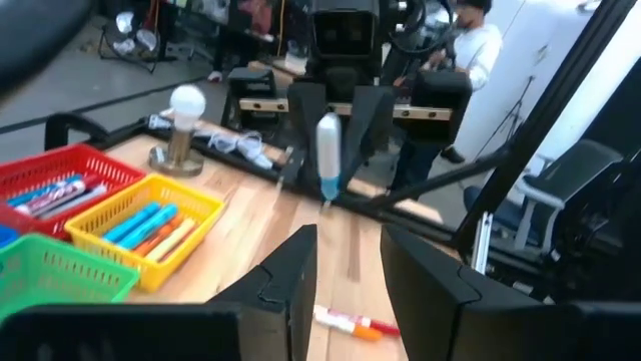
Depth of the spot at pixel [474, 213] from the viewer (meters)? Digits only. 0.68
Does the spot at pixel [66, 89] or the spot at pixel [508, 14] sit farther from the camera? spot at pixel [508, 14]
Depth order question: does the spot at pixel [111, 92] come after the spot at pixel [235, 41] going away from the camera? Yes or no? No.
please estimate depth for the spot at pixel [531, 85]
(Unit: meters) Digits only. 3.66
